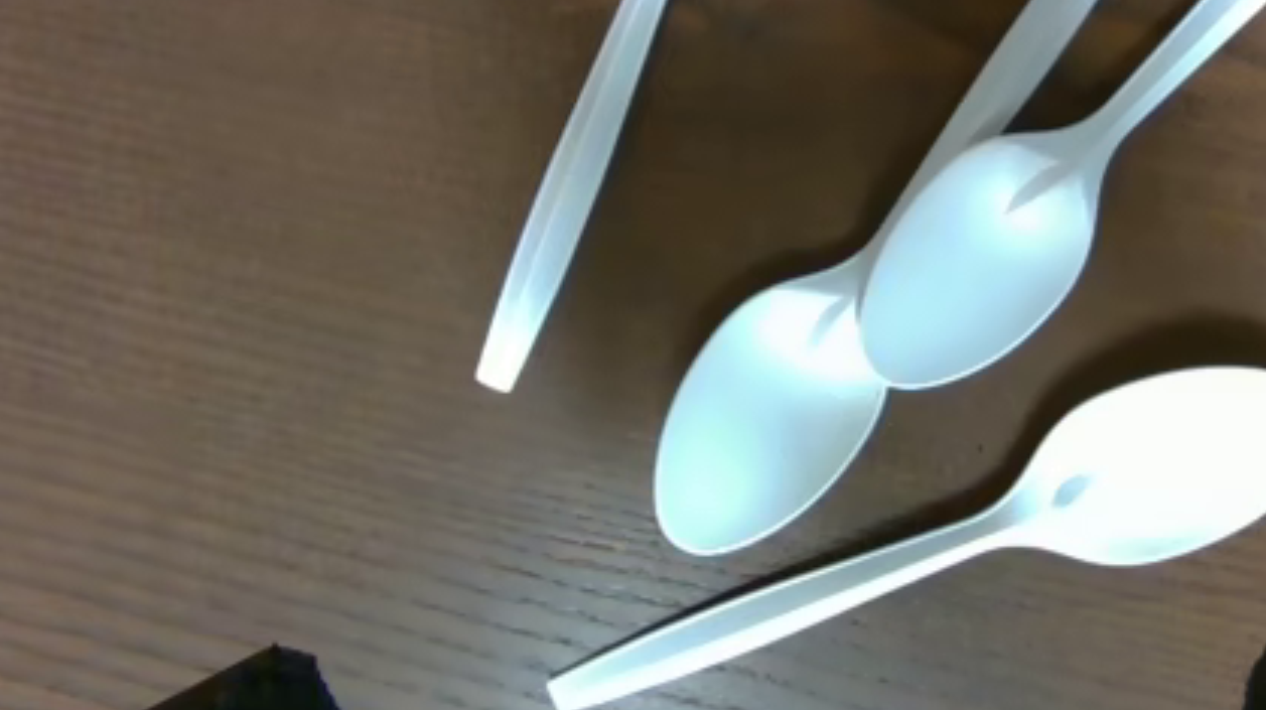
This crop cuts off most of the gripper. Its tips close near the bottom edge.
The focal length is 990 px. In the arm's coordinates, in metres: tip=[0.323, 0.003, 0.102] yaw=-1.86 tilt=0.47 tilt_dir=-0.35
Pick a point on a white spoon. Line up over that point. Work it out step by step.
White spoon: pixel (1176, 457)
Spot straight below the gripper: (757, 538)
Error right in the picture ~ 0.084 m
Error up in the picture ~ 0.017 m
Picture right, in the arm's axes = (cos(yaw), sin(yaw)) = (cos(-1.86), sin(-1.86)) = (-0.285, -0.958)
Picture up, in the arm's axes = (-sin(yaw), cos(yaw)) = (0.958, -0.285)
Move = error right * picture right + error up * picture up = 0.084 * (-0.285, -0.958) + 0.017 * (0.958, -0.285) = (-0.008, -0.085) m
New position = tip + move = (0.323, 0.003) + (-0.008, -0.085) = (0.315, -0.082) m
Distance to move = sqrt((-0.008)**2 + (-0.085)**2) = 0.085 m
Already lined up (within 0.02 m)? 0.085 >= 0.02, so no
